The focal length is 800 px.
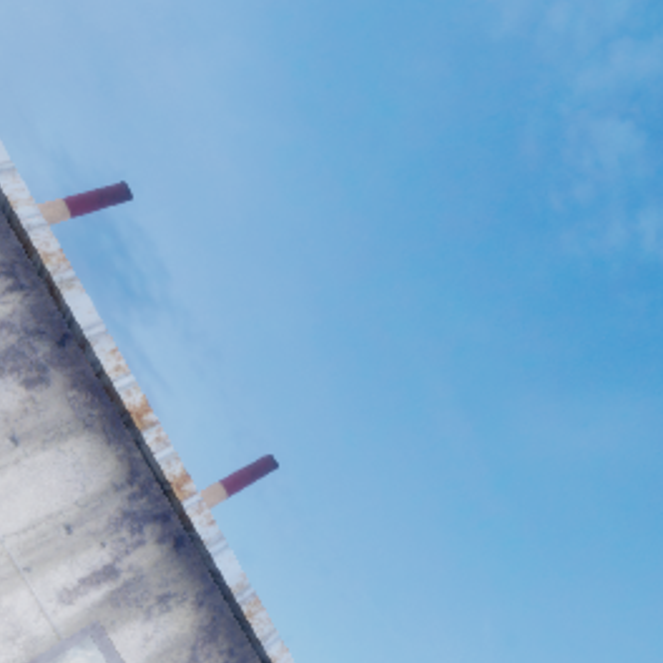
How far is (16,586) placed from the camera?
687 cm

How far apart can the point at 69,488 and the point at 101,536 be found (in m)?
0.49

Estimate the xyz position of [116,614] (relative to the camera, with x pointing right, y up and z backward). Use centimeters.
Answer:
(-178, -247, -713)

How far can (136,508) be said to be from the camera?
7.44 meters

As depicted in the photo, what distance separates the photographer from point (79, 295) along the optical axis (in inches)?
287

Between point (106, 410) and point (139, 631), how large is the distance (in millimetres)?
1945

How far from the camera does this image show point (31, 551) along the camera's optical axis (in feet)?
22.9

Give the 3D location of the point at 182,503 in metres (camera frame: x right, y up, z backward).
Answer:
(-1.23, -1.54, -7.21)

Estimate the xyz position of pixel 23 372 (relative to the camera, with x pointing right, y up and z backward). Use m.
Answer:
(-2.46, -0.42, -7.33)

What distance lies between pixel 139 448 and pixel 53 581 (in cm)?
129

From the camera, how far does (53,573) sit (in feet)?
23.0

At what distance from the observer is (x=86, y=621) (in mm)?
7016

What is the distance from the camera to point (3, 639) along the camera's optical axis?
6727 mm

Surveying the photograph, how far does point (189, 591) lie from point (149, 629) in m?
0.45

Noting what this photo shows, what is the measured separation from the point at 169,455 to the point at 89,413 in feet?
2.61

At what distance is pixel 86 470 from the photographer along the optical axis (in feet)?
24.1

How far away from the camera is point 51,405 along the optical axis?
24.1ft

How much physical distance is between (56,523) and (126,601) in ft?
2.90
